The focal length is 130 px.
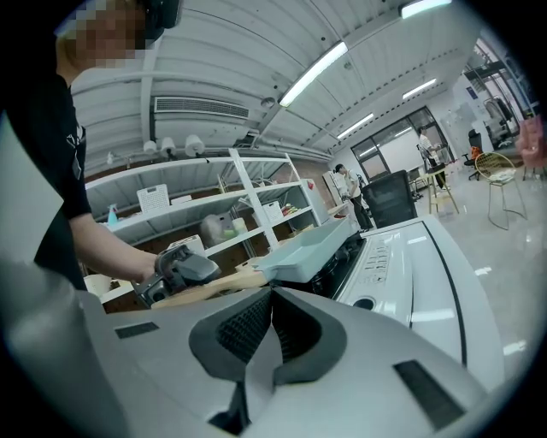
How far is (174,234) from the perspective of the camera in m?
1.29

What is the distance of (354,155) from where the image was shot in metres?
4.07

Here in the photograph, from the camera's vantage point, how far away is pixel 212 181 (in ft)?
5.13

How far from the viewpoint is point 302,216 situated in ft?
7.06

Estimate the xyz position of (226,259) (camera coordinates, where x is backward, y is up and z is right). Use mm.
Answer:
(-1585, -501, -609)

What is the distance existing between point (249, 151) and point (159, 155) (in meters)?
1.54

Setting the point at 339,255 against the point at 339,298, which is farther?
the point at 339,255

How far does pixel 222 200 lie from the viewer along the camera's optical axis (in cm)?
125.5

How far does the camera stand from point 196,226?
147.6cm

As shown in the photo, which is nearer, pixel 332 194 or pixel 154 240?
pixel 154 240

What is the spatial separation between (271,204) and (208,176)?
831mm

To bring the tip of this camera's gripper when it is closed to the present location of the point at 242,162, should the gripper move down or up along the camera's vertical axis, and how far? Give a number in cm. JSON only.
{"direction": "up", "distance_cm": 74.7}

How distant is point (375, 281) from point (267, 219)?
1.31 metres

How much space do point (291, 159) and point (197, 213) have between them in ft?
10.05

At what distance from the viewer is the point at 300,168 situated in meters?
3.56

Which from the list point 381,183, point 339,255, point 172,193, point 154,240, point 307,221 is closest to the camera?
point 339,255

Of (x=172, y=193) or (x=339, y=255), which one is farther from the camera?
(x=172, y=193)

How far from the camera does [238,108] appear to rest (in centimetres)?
144.5

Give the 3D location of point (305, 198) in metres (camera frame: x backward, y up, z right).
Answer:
(-2.051, 0.359, 0.528)

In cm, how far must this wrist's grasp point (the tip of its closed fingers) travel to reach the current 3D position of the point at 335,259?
19.2

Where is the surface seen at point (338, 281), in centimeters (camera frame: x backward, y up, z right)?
(-17.5, -9.2, 10.1)

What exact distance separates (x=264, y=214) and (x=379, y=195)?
3.906 ft

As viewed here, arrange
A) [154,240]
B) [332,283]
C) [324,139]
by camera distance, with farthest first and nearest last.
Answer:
[324,139], [154,240], [332,283]

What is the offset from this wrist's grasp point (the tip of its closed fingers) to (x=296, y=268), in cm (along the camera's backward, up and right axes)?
(-6.3, -1.1, 3.8)

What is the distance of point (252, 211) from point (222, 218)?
3.060ft

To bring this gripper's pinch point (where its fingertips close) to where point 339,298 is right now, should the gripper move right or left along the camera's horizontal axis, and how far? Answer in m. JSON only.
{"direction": "right", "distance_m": 0.091}

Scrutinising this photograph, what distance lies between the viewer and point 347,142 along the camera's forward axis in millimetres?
4073
